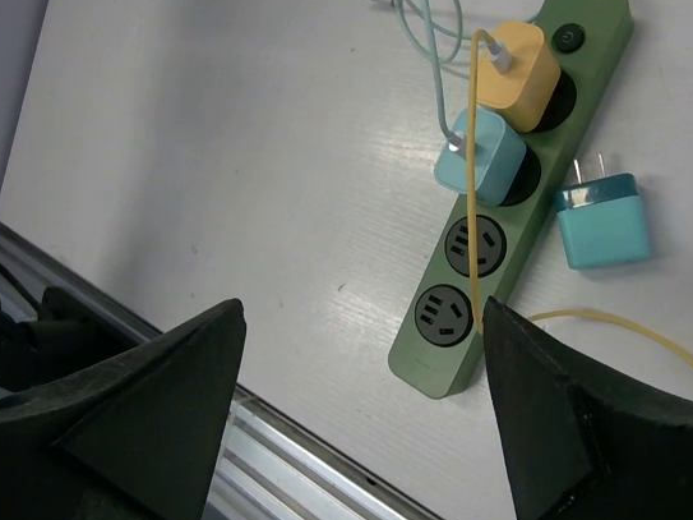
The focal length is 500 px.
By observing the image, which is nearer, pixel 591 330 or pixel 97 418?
pixel 97 418

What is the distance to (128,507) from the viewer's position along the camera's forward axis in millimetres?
87

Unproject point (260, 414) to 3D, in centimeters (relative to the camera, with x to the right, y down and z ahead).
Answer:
(-6.8, 12.3, 40.7)

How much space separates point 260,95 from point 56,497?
1.322ft

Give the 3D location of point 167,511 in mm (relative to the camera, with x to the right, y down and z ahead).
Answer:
(-35, 50, 102)

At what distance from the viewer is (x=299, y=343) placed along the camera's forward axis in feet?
1.282

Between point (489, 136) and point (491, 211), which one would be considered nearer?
point (489, 136)

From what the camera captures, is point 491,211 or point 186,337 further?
point 491,211

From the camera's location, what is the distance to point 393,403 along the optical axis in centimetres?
34.2

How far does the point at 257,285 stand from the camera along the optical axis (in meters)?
0.419

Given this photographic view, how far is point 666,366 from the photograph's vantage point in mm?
252

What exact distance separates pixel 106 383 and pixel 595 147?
0.279 meters

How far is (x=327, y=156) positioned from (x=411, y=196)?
0.082 m

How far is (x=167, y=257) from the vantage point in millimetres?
486

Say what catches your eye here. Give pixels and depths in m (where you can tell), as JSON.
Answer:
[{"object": "green power strip", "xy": [497, 239], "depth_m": 0.277}, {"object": "light blue plug", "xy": [480, 160], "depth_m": 0.244}, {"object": "yellow cable", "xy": [471, 137]}, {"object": "metal rail", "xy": [280, 458], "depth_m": 0.393}, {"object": "yellow plug", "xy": [521, 63], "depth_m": 0.234}, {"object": "teal plug", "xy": [604, 228], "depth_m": 0.252}]

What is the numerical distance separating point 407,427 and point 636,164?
0.703ft

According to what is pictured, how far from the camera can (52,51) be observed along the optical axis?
641mm

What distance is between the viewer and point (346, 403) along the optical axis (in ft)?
1.191
